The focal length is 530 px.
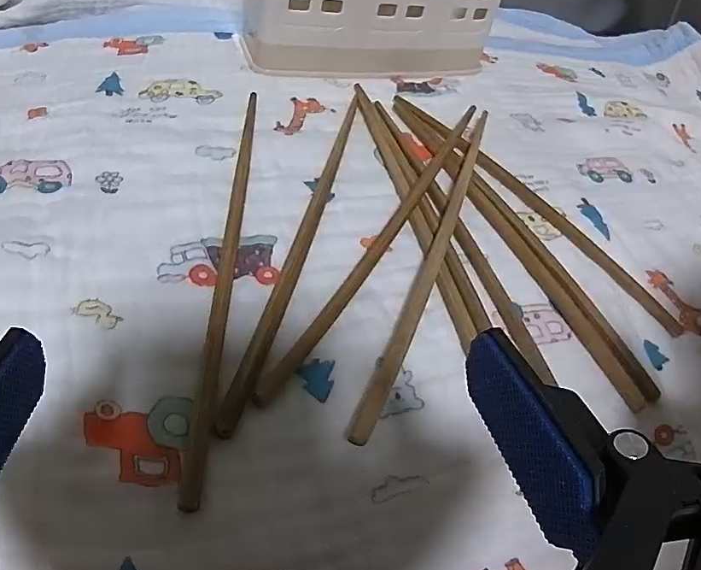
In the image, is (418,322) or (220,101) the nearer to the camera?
(418,322)

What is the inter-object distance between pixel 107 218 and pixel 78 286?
41 mm

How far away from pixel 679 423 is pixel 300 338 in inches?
7.70

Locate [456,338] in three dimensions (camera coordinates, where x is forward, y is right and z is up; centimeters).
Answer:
(23.1, 4.7, -2.5)

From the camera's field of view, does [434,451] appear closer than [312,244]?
Yes

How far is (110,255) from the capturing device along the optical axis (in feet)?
0.700

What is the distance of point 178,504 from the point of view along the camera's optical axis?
159mm

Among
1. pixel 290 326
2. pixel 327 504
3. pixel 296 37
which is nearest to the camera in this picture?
pixel 327 504

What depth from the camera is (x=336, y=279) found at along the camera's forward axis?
0.236 metres

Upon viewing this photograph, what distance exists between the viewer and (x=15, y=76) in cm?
27.3

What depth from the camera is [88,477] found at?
6.14 inches

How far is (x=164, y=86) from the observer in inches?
11.69

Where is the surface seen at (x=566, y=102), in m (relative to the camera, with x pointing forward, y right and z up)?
(0.399, 0.187, 0.142)

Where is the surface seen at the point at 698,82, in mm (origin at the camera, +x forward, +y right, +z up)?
(506, 438, 213)

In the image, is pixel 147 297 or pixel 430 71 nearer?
pixel 147 297

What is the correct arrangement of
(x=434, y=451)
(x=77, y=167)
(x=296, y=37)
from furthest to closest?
(x=296, y=37)
(x=77, y=167)
(x=434, y=451)

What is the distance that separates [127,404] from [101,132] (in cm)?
16.2

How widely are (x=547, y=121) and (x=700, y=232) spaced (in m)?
0.149

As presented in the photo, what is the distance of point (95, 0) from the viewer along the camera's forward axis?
324 millimetres

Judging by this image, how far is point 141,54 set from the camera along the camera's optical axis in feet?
1.030

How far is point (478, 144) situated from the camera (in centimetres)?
30.7

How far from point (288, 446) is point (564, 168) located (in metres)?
0.261

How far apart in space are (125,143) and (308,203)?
105 mm
